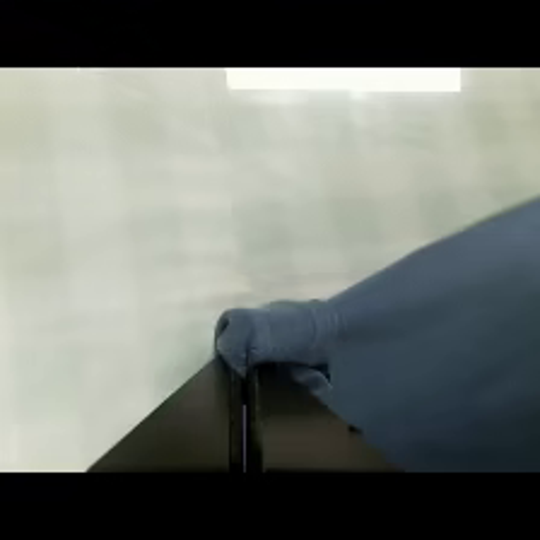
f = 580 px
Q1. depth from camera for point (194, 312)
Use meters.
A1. 0.38

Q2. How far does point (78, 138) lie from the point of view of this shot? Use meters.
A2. 0.39

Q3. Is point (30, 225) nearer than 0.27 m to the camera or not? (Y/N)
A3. N

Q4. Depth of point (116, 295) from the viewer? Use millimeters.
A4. 367

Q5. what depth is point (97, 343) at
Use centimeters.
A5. 35

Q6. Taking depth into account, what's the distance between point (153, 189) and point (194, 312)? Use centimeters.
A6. 9

